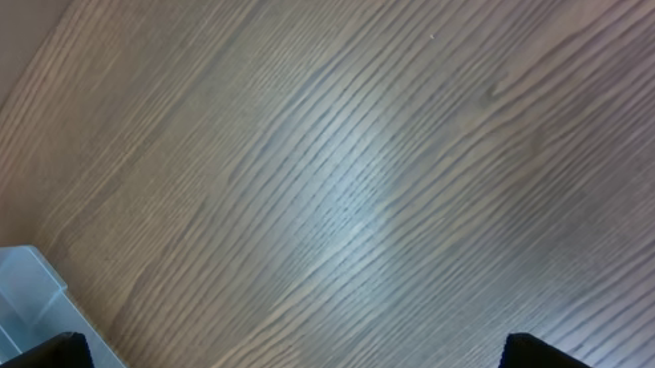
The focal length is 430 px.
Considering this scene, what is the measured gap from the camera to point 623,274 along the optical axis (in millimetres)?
348

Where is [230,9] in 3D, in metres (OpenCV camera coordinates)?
(-0.091, -0.162, 0.400)

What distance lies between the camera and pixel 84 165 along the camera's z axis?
43.7 cm

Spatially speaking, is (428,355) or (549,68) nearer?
(549,68)

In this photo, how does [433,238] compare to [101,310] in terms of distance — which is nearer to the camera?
[433,238]

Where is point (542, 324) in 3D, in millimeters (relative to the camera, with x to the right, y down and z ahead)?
(173, 115, 360)

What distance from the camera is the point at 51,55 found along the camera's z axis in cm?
44.0

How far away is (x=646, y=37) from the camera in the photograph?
13.39 inches

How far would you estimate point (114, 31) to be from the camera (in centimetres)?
42.4

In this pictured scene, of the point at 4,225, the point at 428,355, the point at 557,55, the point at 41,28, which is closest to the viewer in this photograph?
the point at 557,55

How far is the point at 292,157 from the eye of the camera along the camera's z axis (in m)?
0.39

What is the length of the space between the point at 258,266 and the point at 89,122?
235mm

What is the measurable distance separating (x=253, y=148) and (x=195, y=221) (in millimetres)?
93

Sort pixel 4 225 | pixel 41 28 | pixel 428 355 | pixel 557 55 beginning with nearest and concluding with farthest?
pixel 557 55
pixel 428 355
pixel 41 28
pixel 4 225

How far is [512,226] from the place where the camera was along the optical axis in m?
0.36

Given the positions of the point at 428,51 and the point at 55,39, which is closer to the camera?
the point at 428,51

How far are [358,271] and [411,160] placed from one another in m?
0.11

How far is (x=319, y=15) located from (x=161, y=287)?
305 millimetres

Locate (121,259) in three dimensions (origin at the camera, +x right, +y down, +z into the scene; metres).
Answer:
(-0.217, 0.080, 0.433)

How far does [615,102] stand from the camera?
34.5 cm

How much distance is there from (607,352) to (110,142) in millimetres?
484

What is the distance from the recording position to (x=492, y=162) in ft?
1.19

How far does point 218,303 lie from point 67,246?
18.8cm
